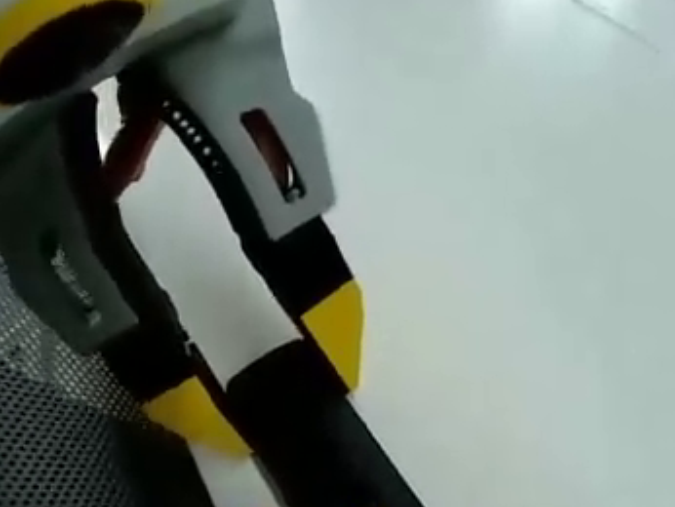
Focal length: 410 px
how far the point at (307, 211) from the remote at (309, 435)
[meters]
about 0.081 m
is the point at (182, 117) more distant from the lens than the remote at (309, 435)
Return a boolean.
false
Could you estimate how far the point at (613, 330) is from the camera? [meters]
about 0.160 m
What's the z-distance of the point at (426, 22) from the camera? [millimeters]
about 357 mm
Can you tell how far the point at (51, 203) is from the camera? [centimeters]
about 8.4 cm
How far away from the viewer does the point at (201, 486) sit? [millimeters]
about 138 mm
